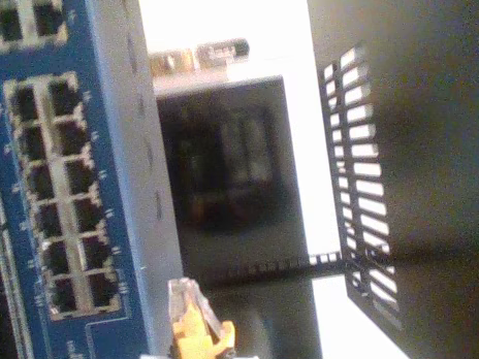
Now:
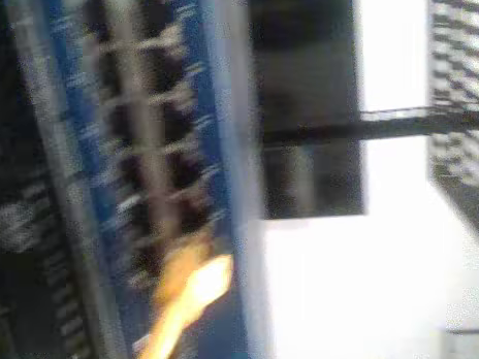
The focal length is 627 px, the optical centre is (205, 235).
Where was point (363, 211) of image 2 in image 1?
out of view
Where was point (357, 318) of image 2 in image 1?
out of view
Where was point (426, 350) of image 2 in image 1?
out of view
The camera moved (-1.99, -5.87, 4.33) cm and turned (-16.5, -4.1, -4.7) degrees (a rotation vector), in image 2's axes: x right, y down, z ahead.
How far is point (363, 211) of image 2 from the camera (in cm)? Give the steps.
In image 1: out of view, so can't triangulate
Depth ≈ 381.3 cm
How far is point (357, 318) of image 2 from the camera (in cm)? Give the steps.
In image 1: out of view, so can't triangulate
Depth ≈ 406.7 cm
